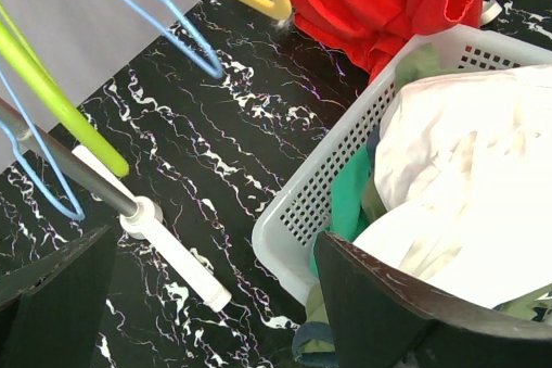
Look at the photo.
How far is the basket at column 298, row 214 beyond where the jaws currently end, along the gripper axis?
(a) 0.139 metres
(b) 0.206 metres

b

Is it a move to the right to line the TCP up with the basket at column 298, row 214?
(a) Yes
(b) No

a

